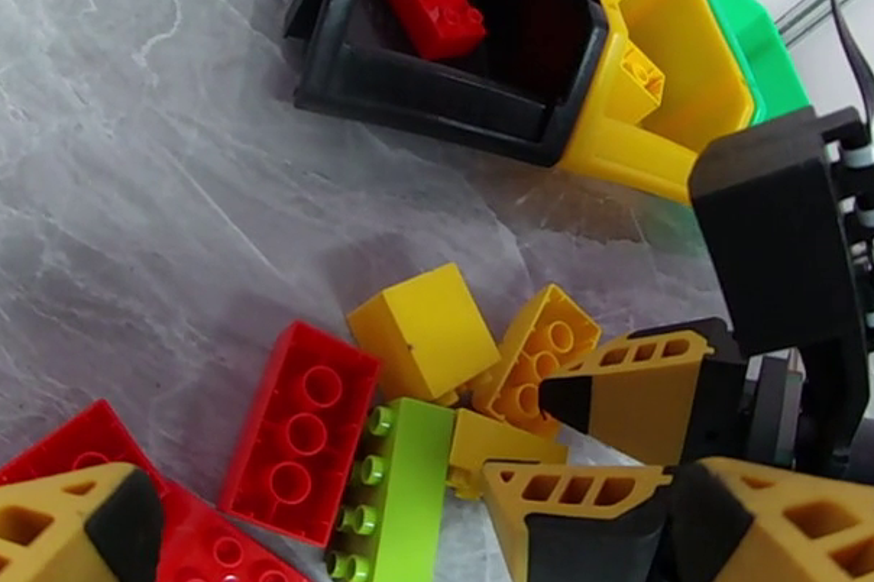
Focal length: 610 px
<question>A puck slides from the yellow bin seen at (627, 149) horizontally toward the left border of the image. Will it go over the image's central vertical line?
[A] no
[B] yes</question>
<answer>[B]</answer>
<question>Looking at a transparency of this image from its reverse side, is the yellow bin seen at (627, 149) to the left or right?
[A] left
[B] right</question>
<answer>[A]</answer>
